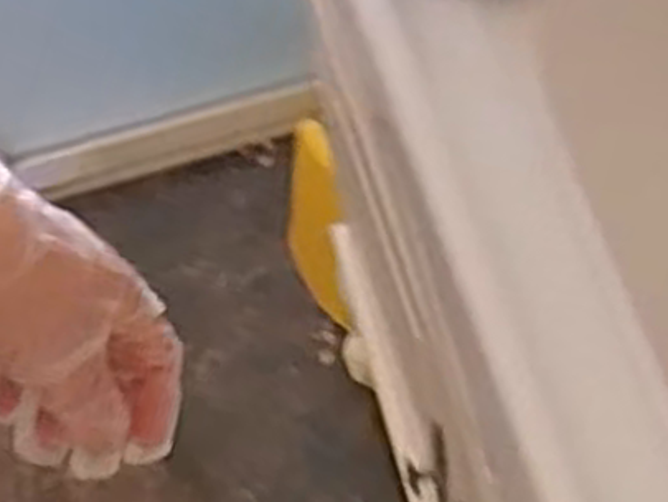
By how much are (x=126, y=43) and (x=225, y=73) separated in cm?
10.9

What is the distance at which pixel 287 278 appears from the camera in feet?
4.485

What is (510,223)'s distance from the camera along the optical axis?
1.394 feet

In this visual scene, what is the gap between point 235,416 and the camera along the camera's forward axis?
1.271 meters

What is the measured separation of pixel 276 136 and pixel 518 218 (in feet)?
3.340

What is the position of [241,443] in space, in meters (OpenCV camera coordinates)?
(-0.094, 0.199, 1.250)

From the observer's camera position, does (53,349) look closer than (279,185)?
Yes

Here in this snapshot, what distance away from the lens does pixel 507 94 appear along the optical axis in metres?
0.477

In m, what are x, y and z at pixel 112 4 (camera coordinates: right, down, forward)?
(-0.235, -0.265, 1.292)

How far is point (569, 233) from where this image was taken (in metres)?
0.435

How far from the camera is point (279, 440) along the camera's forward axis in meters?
1.243

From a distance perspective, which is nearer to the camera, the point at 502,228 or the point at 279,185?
the point at 502,228

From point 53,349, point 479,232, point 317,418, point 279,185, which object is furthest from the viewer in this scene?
point 279,185

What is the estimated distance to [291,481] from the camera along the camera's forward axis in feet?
4.000

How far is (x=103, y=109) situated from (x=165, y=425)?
0.900m

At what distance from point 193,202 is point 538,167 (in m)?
1.017

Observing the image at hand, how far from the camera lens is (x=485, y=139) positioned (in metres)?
0.452

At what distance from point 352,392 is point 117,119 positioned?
1.408 feet

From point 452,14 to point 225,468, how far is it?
0.829m

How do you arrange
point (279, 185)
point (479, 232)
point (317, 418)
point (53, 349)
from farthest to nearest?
point (279, 185), point (317, 418), point (53, 349), point (479, 232)

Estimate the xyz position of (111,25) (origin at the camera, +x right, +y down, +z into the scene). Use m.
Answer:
(-0.239, -0.244, 1.302)

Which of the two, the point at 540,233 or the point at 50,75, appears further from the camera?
the point at 50,75

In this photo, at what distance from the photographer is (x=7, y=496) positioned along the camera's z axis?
1274 millimetres
